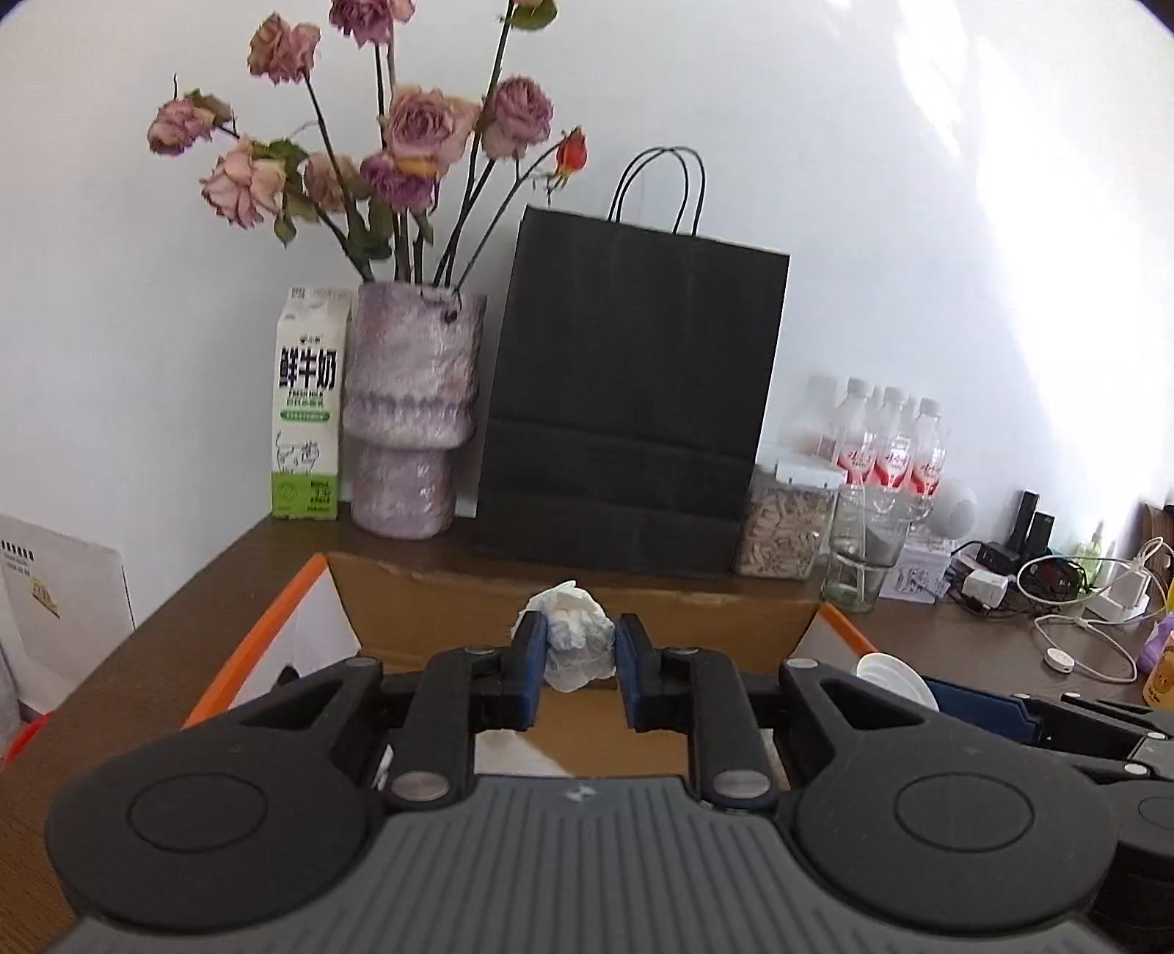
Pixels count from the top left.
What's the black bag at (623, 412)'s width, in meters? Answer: 0.254m
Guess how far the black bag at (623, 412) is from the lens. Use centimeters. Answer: 50.2cm
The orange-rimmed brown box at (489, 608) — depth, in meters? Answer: 0.325m
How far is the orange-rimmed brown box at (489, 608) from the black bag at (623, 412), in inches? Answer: 9.7in
